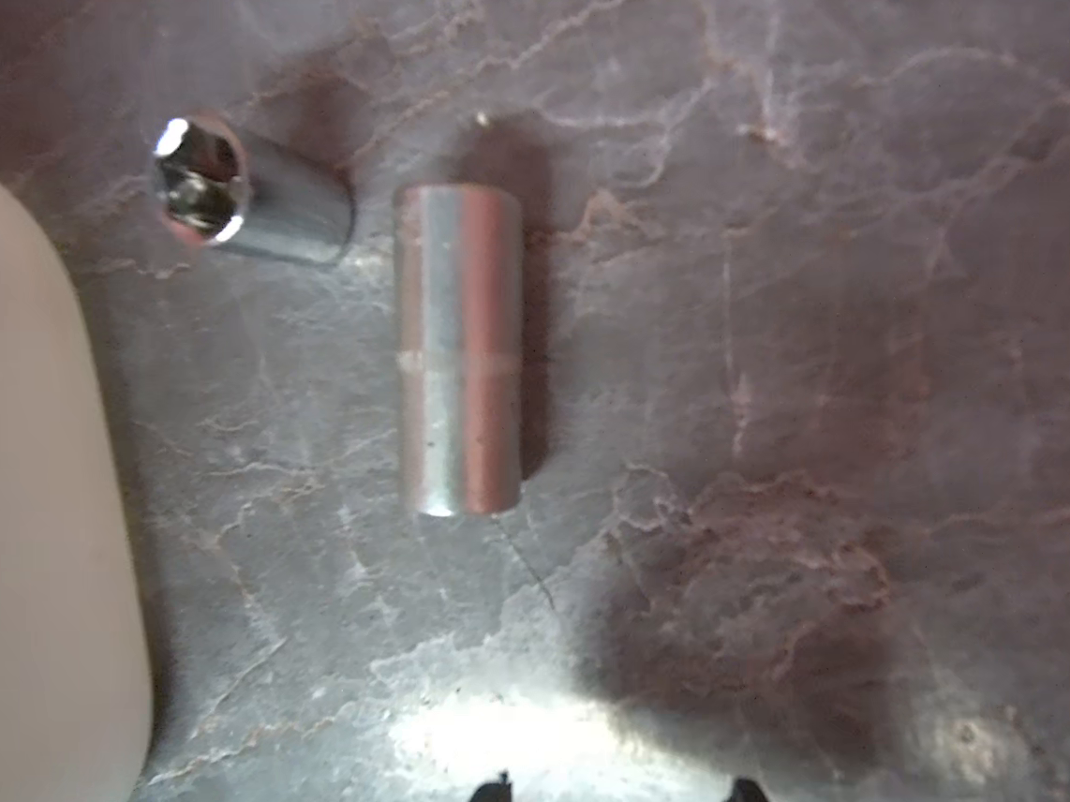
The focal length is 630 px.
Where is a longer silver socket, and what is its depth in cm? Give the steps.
Pixel: (460, 242)
Edge pixels: (399, 350), (520, 350)
Span in pixels = 520 - 399 = 121 px
Real span ≈ 1.8 cm
Depth = focal length * real span / span in pixels = 630 * 1.8 / 121 = 9.4 cm
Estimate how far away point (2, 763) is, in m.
0.103
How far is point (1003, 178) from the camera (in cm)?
8.9
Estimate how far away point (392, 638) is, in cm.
12.5
